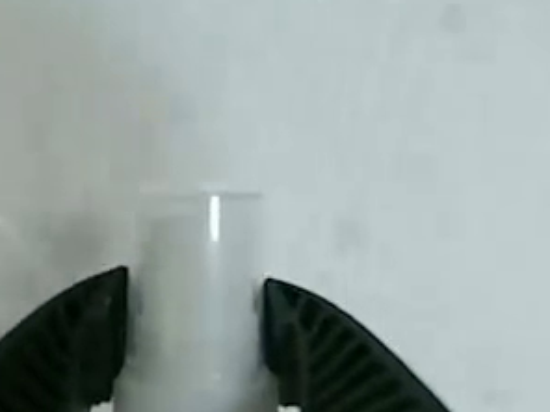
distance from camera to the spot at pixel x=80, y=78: 6.1 inches.
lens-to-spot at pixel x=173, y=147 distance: 6.2 inches.
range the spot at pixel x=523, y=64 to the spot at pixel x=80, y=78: 3.3 inches.
